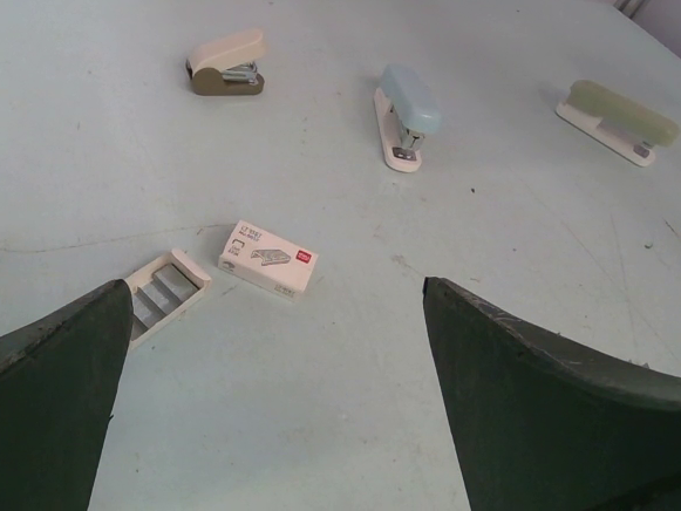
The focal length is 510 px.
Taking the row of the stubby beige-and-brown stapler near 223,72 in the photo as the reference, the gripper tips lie below it.
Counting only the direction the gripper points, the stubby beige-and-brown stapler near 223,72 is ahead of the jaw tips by 28.2 cm.
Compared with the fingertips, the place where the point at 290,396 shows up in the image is lower.
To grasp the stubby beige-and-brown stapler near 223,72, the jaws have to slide left.
